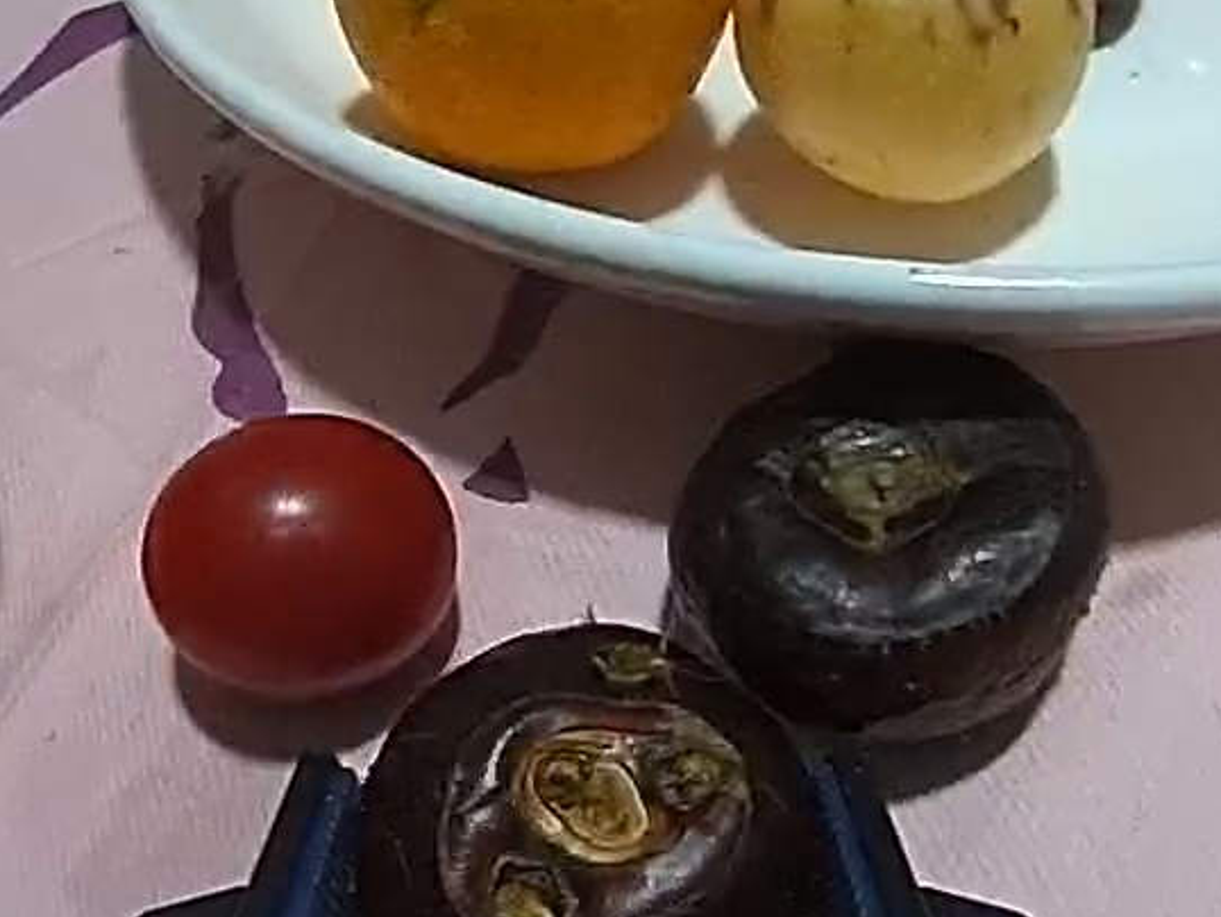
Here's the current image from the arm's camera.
So how far away from us is the tomato @ x=296, y=557 in this picture (m)? Reply in plain English.
Answer: The range from the camera to the tomato @ x=296, y=557 is 0.128 m.
Need depth of the plate @ x=1190, y=198 from the camera. (in m) Reply in plain English.
Answer: The depth of the plate @ x=1190, y=198 is 0.162 m.
How wide should I open the fingers to get around the tomato @ x=296, y=557 (m)? Reply in plain English.
Answer: A grasp on the tomato @ x=296, y=557 requires a jaw opening of about 0.031 m.
